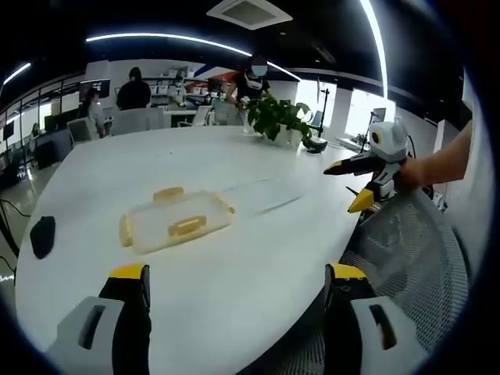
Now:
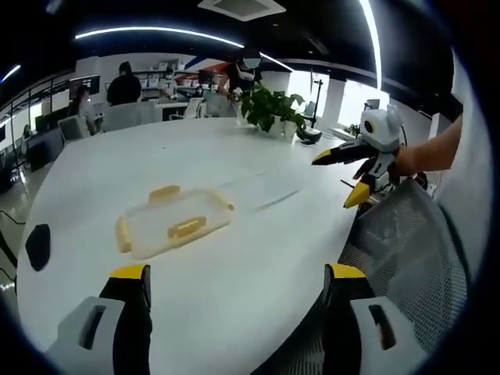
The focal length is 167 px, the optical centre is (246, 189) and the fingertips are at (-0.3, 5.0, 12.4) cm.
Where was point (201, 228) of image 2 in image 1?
[201, 228]
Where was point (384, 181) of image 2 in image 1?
[390, 190]
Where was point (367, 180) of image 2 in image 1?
[371, 187]
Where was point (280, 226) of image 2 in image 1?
[280, 230]
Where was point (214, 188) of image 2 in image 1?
[217, 192]
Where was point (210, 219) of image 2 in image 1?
[210, 219]
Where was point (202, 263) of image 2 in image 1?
[200, 260]
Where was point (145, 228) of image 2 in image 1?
[148, 225]
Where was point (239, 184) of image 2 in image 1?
[242, 189]
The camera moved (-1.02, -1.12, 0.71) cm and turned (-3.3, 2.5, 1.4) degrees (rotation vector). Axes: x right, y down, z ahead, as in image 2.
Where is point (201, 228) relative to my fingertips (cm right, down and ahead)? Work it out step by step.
In image 1: (201, 228)
Lens distortion: small
With the camera's turn undone = (201, 228) rotated by (3.3, -2.5, -1.4) degrees = (195, 220)
Parallax in y = 220 - 228 = -8 px, too small to triangulate
Depth ≈ 24.1 cm
Right of the camera ≈ -6.8 cm
Down from the camera ≈ 5.9 cm
Offset = (right, down, depth) - fingertips = (-6.8, 5.9, 24.1) - (-0.3, 5.0, 12.4) = (-6.5, 0.9, 11.7) cm
If I closed now, would that point be between the fingertips? no
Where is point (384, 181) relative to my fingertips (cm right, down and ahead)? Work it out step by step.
In image 1: (390, 190)
Lens distortion: too large to triangulate
Depth ≈ 21.6 cm
Right of the camera ≈ 24.2 cm
Down from the camera ≈ -1.3 cm
Offset = (right, down, depth) - fingertips = (24.2, -1.3, 21.6) - (-0.3, 5.0, 12.4) = (24.5, -6.3, 9.2) cm
If I closed now, would that point be between the fingertips? no
